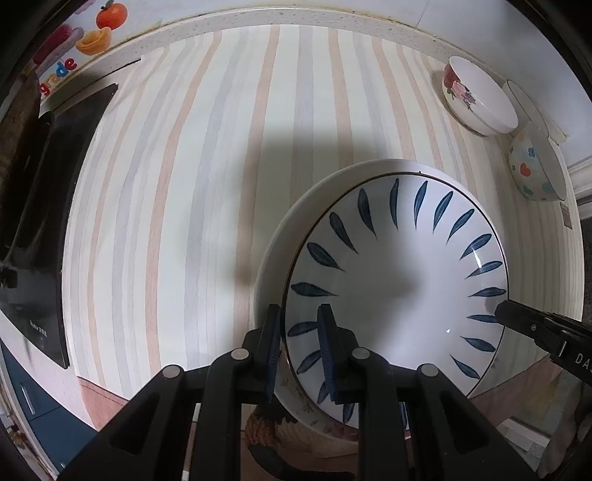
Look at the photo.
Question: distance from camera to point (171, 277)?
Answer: 17.3 cm or so.

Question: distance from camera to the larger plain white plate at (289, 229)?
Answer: 12.1 cm or so.

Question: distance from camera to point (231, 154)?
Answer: 18.7 cm or so.

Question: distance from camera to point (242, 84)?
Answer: 19.8 cm or so.

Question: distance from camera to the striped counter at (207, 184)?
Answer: 18.3 cm or so.

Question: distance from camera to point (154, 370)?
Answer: 16.1 cm or so.

